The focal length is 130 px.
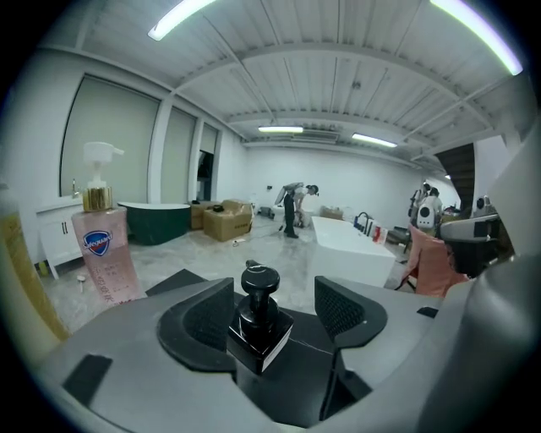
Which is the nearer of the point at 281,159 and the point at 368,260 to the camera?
the point at 368,260

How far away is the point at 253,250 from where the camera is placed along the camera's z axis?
1992 mm

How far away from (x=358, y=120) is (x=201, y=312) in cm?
351.9

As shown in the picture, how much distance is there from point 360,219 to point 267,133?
380.4cm

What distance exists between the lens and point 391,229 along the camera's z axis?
351.4 cm

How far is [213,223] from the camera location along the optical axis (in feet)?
6.993

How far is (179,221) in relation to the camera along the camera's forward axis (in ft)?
6.316

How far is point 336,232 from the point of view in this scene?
1477 millimetres

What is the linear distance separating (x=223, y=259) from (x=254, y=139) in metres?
4.253

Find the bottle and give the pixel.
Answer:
(260, 325)

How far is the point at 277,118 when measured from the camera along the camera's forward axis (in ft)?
8.633

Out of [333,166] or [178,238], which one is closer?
[178,238]

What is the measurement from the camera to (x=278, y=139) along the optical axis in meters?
3.941

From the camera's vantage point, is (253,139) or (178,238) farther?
(253,139)

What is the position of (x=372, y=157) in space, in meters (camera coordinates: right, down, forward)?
(3.187, -1.902, 3.360)

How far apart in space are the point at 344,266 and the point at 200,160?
380.0cm

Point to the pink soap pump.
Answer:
(102, 254)

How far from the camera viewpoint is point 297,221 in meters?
3.667

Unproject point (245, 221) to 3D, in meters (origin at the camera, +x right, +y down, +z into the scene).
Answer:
(-0.580, 0.121, 2.537)
